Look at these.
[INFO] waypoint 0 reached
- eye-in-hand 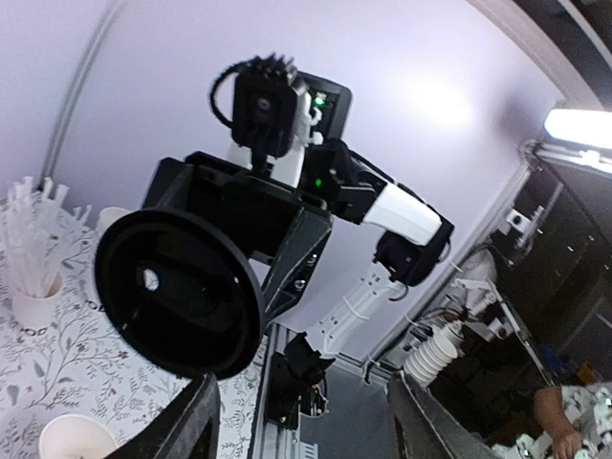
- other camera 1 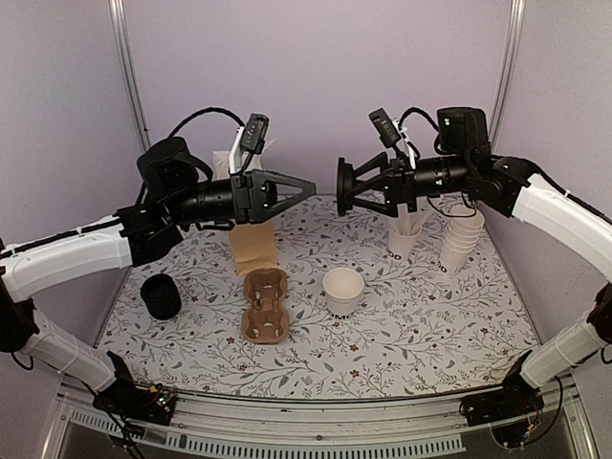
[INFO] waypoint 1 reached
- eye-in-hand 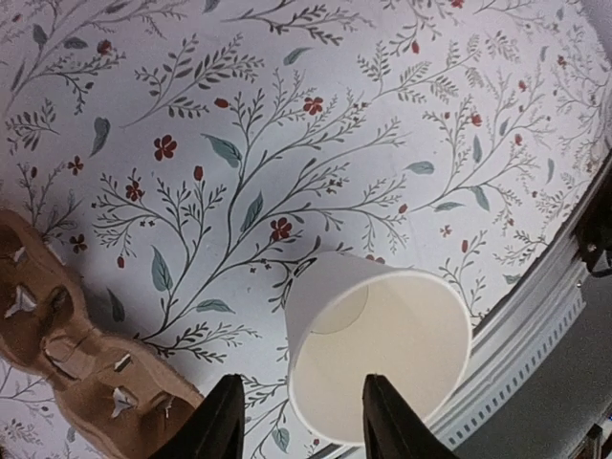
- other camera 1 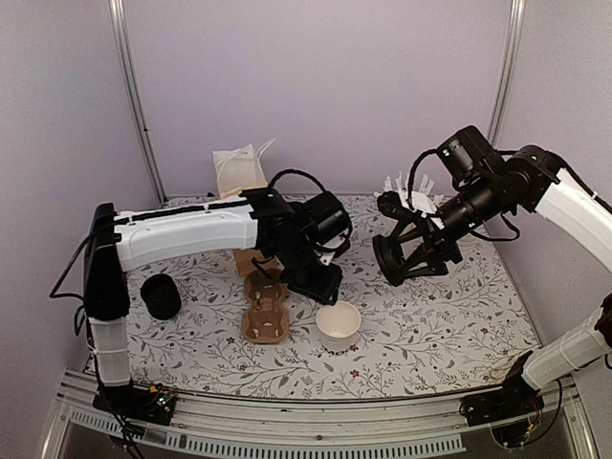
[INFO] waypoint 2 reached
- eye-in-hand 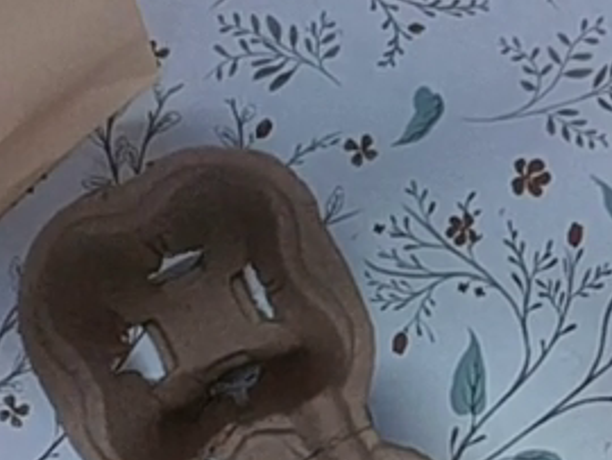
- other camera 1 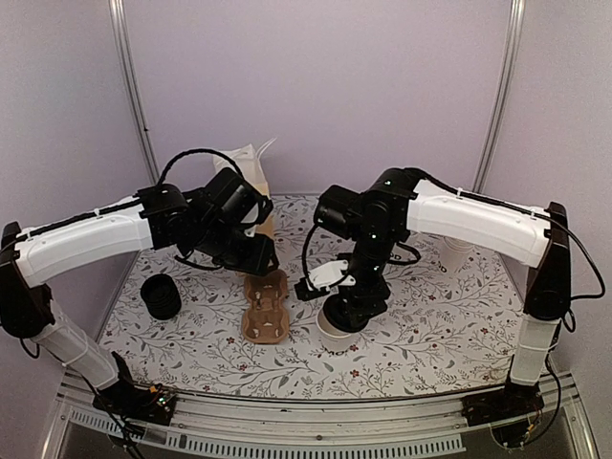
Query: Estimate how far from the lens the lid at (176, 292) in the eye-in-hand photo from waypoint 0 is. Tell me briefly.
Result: Around 144 millimeters.
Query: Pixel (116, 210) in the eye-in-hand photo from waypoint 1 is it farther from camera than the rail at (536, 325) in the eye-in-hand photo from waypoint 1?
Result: no
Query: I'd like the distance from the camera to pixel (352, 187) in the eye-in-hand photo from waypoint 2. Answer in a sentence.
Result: I'd say 295 millimeters.
